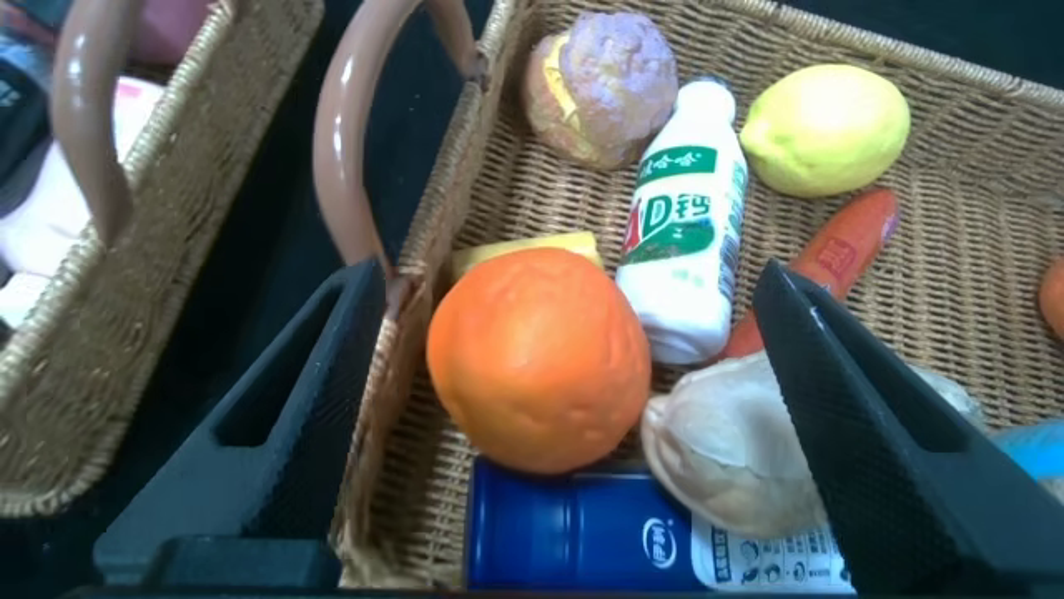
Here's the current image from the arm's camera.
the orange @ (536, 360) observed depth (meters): 0.157
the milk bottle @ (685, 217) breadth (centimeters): 4.8
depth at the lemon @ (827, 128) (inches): 10.1
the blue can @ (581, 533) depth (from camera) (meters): 0.172
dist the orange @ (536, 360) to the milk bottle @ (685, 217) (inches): 4.4
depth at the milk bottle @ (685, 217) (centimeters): 23.0
